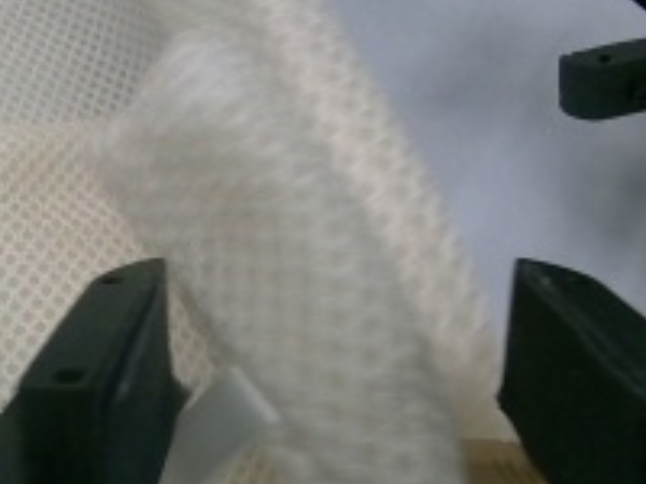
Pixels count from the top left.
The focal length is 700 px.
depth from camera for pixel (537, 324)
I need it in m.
0.095 m.

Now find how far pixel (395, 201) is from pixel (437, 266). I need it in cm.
1.6 cm.

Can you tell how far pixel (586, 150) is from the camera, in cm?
33.1 cm.

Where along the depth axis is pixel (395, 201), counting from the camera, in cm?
14.8 cm.

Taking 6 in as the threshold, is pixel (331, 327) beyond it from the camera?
No.

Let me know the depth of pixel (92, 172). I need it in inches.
8.2 in.

